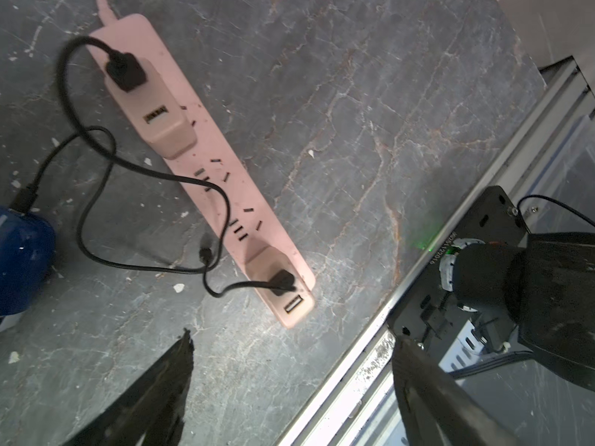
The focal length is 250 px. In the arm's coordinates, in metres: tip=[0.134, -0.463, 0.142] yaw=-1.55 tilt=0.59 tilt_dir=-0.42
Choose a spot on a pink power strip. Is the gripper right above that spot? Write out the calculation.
Pink power strip: at (210, 161)
Spot straight below the gripper: (267, 311)
Gap right in the image ~ -0.034 m
Gap up in the image ~ 0.091 m
Image right, in the arm's axes = (cos(yaw), sin(yaw)) = (cos(-1.55), sin(-1.55)) = (0.021, -1.000)
Image up, in the arm's axes = (-sin(yaw), cos(yaw)) = (1.000, 0.021)
Move = gap right * image right + gap up * image up = -0.034 * (0.021, -1.000) + 0.091 * (1.000, 0.021) = (0.090, 0.036) m
Goal = tip + move = (0.134, -0.463) + (0.090, 0.036) = (0.224, -0.427) m
Distance to move = sqrt(0.090**2 + 0.036**2) = 0.097 m
Lined up (within 0.02 m)? 0.097 >= 0.02, so no
